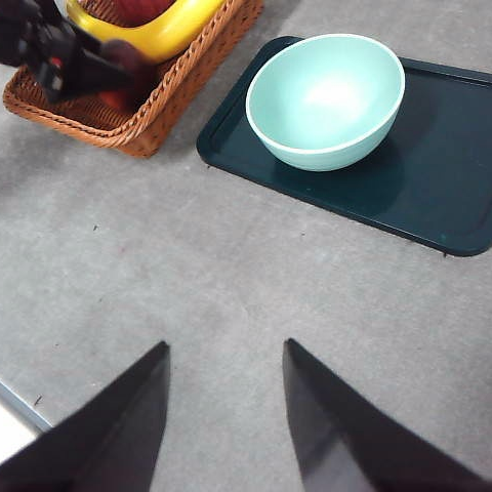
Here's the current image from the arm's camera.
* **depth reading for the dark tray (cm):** 35.2
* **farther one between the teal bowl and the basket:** basket
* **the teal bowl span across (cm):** 12.1
